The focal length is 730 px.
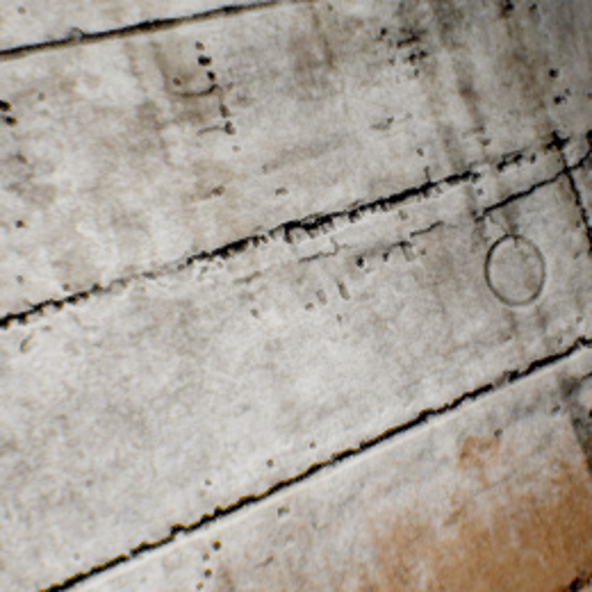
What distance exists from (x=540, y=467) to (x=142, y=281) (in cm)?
68

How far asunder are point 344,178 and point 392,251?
134 mm

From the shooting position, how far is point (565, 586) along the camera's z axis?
3.79 ft

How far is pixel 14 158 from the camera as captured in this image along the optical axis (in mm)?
982

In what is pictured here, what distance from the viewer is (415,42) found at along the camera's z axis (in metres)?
1.13

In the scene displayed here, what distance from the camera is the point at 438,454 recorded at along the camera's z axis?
3.65 feet

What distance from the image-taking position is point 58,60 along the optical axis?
3.26 ft

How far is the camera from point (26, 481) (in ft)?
3.21

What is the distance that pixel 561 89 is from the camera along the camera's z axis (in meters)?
1.20

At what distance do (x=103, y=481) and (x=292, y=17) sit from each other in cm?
70

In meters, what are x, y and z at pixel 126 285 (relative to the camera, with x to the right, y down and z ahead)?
(-0.22, -0.02, 1.02)

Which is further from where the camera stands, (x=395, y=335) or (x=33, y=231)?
(x=395, y=335)

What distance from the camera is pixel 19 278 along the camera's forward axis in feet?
3.23

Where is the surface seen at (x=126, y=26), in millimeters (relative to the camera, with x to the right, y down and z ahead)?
(-233, -381, 1011)

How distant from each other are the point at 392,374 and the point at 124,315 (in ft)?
1.30

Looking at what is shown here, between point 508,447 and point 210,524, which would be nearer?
point 210,524

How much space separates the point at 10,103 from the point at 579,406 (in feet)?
3.17

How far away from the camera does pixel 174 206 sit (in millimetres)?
1035

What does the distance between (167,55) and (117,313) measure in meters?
0.37

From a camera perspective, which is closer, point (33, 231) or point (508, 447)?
point (33, 231)

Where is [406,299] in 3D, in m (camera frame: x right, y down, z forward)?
(0.17, 0.00, 1.11)
